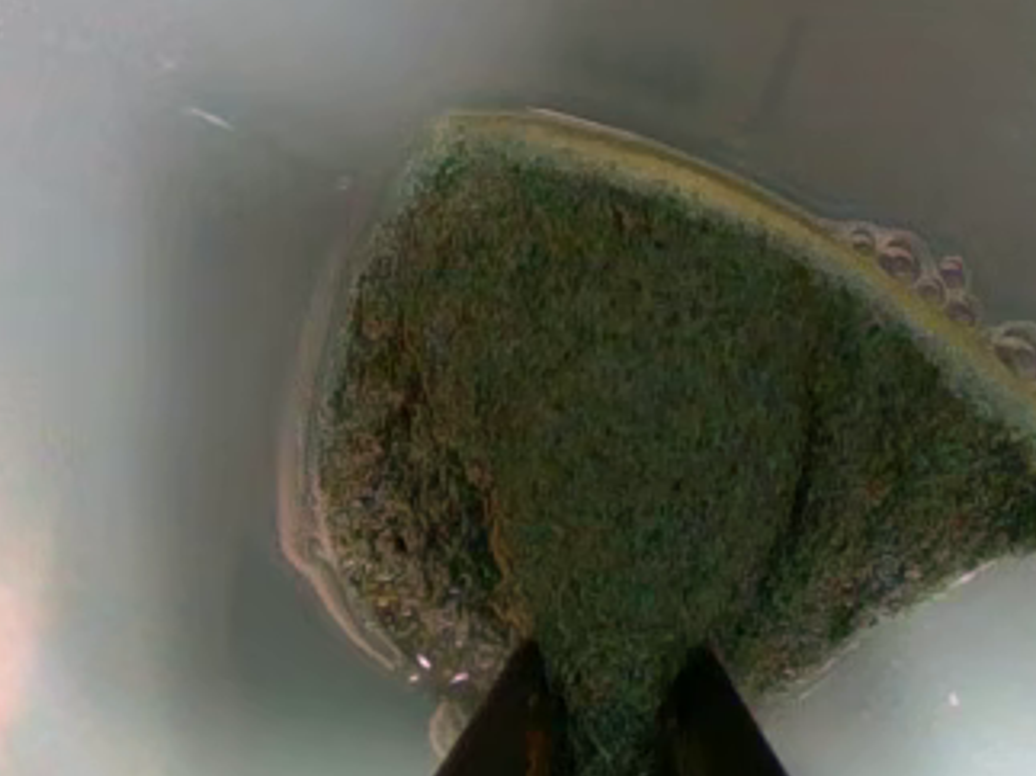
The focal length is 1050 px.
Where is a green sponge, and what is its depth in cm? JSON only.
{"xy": [668, 399], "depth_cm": 9.0}
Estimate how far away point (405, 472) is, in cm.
9.5
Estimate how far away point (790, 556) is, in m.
0.09
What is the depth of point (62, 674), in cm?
9.7
